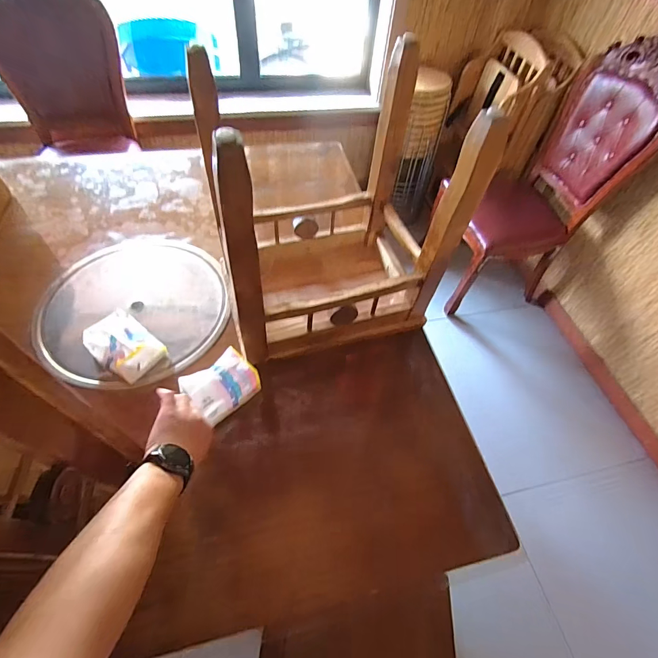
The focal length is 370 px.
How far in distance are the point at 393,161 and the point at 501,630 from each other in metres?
1.418

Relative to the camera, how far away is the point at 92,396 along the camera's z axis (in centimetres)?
65.2

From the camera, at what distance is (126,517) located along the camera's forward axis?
33.5 centimetres

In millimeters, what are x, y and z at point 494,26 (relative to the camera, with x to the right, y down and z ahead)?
(744, -1358, 1651)

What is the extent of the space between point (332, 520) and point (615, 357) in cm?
151.0

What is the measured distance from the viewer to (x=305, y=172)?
1149 millimetres

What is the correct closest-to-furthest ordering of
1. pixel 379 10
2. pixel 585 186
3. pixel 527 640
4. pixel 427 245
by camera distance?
1. pixel 427 245
2. pixel 527 640
3. pixel 585 186
4. pixel 379 10

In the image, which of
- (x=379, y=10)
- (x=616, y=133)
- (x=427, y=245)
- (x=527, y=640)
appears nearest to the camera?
(x=427, y=245)

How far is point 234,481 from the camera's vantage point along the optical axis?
59.2 centimetres

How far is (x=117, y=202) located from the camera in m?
0.971

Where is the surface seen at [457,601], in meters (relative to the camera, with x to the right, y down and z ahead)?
(0.433, 0.916, 1.239)

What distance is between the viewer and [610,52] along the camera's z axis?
1320 mm

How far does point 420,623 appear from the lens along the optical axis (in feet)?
2.392

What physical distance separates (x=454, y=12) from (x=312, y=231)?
5.109ft

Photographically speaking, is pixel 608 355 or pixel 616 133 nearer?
pixel 616 133

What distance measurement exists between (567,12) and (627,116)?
1.970 ft

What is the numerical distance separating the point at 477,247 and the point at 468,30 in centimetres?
105.0

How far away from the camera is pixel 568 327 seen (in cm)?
169.4

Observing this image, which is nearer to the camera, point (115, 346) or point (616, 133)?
point (115, 346)

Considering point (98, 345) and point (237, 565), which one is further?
point (98, 345)

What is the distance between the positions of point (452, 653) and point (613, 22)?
6.664 feet

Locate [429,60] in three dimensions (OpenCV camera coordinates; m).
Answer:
(0.489, -1.303, 1.785)

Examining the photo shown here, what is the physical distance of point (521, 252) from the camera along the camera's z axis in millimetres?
1793
